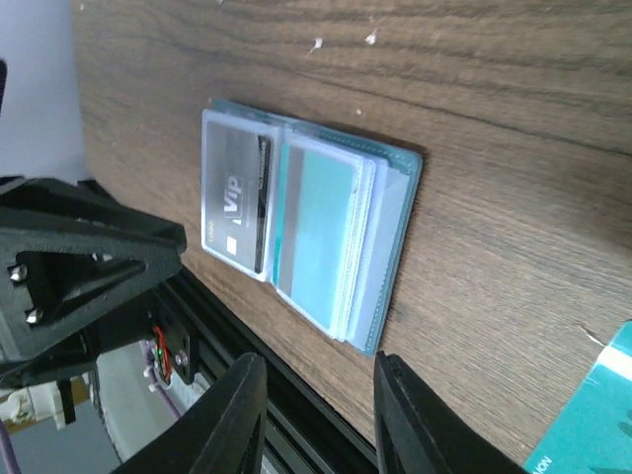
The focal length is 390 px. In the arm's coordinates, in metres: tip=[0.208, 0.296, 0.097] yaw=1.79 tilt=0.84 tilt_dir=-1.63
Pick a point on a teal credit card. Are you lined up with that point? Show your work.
Teal credit card: pixel (589, 439)
Where the gripper would land if lowered straight down: (478, 291)
Error right in the picture ~ 0.043 m
Error up in the picture ~ -0.043 m
Picture right, in the arm's axes = (cos(yaw), sin(yaw)) = (cos(1.79), sin(1.79)) = (-0.217, 0.976)
Picture up, in the arm's axes = (-sin(yaw), cos(yaw)) = (-0.976, -0.217)
Move = error right * picture right + error up * picture up = 0.043 * (-0.217, 0.976) + (-0.043) * (-0.976, -0.217) = (0.033, 0.051) m
Target = tip + move = (0.208, 0.296) + (0.033, 0.051) = (0.241, 0.347) m
Length of the move = sqrt(0.033**2 + 0.051**2) = 0.061 m
Lined up (within 0.02 m)? 0.061 >= 0.02, so no
